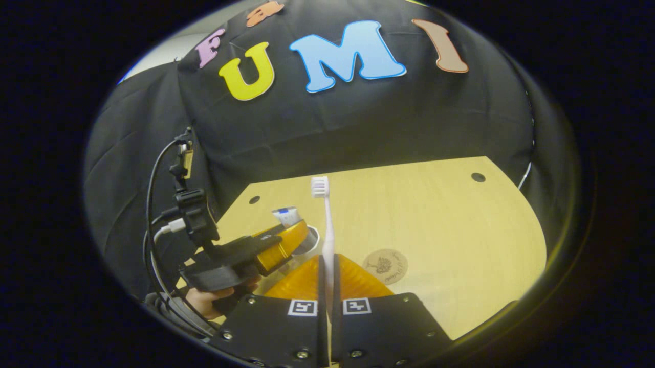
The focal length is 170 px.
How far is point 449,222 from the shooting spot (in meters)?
0.299

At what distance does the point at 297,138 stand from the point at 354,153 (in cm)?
23.4

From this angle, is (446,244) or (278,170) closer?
(446,244)

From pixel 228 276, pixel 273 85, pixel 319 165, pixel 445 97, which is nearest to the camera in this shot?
pixel 228 276

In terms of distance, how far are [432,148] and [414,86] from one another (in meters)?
0.256

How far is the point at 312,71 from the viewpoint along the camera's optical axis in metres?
0.412

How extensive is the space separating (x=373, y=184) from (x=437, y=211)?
0.229m

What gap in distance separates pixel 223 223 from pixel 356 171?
0.579 m

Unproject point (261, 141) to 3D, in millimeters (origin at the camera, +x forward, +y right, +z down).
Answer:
(658, -295, -238)

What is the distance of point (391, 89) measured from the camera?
39.3cm

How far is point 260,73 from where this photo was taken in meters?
0.445

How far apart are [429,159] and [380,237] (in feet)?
1.328

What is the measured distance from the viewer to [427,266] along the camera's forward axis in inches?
9.22

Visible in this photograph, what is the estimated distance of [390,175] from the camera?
1.746 ft

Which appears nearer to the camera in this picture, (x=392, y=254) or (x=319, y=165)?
(x=392, y=254)

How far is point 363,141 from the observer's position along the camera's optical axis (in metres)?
0.551

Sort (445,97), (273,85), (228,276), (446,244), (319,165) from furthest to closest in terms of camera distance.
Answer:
(319,165)
(273,85)
(445,97)
(446,244)
(228,276)

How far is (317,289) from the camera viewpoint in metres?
0.086

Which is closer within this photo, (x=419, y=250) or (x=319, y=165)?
(x=419, y=250)

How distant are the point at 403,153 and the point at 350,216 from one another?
0.336 metres

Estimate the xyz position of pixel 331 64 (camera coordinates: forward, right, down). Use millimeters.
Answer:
(380, 11, -450)

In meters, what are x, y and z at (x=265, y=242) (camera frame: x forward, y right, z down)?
(0.171, -0.072, 0.071)

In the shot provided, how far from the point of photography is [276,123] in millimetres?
586
